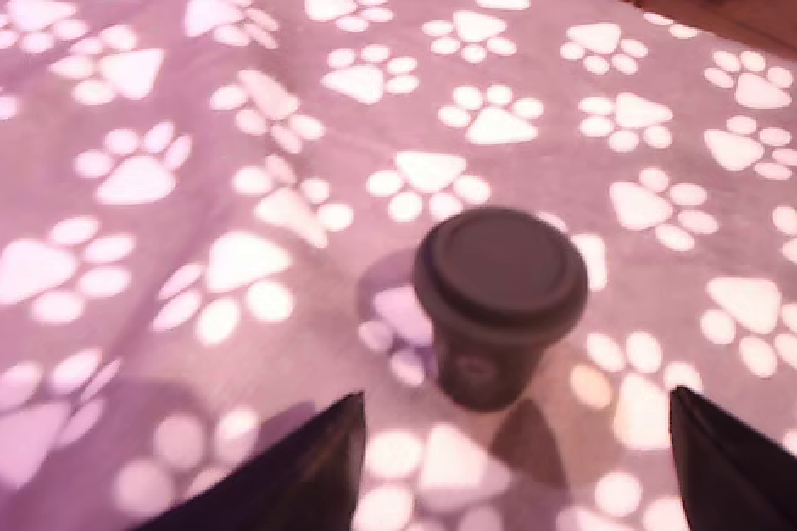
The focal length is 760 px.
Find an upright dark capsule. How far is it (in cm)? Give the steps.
Position in the image: (501, 304)
Opposite edges: (419, 247), (548, 348)
Apparent size = √((548 - 419)² + (348 - 247)²) = 164 px
Actual size ≈ 3.3 cm
Distance from the camera = focal length × actual size / apparent size = 760 × 3.3 / 164 = 15.3 cm
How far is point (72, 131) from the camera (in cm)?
22.0
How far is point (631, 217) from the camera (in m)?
0.22
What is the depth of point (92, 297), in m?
0.18
